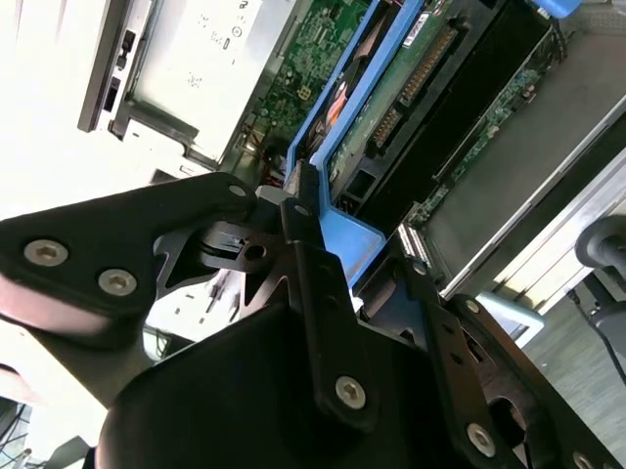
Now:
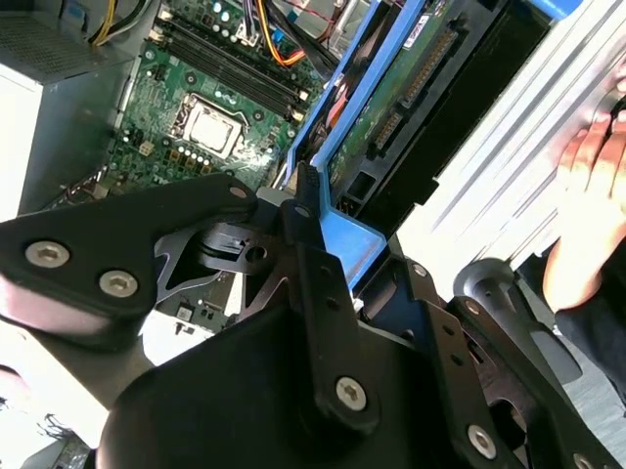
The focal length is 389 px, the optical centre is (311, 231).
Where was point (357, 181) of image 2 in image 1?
moved
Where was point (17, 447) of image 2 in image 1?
[50, 436]
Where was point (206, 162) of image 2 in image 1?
hidden
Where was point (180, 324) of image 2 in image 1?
hidden
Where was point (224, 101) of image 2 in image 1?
hidden
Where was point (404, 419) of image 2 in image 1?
on the gripper
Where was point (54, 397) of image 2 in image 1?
on the gripper
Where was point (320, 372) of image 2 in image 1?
on the gripper
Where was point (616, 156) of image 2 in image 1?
out of view
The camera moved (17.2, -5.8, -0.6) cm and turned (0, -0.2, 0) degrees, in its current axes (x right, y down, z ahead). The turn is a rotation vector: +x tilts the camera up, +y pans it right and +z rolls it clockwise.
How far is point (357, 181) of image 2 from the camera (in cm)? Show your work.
Same point in image 1: it moved, so can't triangulate
Depth by eye ≈ 14.3 cm
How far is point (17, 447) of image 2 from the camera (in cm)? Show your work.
Same point in image 1: (50, 436)
Lens distortion: small
Corrected for the turn = (50, 436) rotated by (0, 0.2, 0) degrees = (52, 436)
Disparity in x = 52 - 17 = 35 px
Pixels from centre = 52 - 311 = -259 px
Depth = (focal length × move right - pixels from centre × move ahead) / disparity = (389 × 17.2 - (-259) × (-0.6)) / 35 = (6690.8 - 155.4) / 35 = 6535.4 / 35 = 186.7 cm
